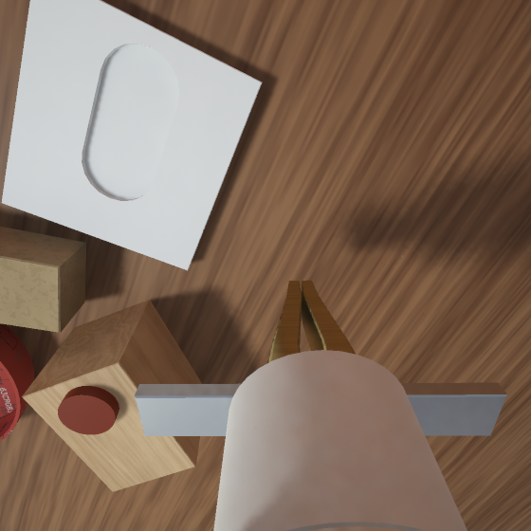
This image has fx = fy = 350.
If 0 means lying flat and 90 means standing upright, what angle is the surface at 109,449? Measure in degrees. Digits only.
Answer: 0
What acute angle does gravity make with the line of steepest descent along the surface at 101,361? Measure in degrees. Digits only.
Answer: 0
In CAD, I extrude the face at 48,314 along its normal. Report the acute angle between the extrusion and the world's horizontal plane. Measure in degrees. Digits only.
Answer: 90
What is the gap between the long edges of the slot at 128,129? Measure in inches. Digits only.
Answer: 1.6
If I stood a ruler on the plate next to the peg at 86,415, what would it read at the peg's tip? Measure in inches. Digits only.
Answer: 0.3
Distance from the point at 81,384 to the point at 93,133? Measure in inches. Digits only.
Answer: 5.4
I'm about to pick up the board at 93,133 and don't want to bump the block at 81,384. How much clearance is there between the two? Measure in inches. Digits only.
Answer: 1.5
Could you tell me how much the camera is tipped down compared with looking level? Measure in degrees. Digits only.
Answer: 64
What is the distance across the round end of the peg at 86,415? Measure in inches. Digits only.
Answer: 1.2
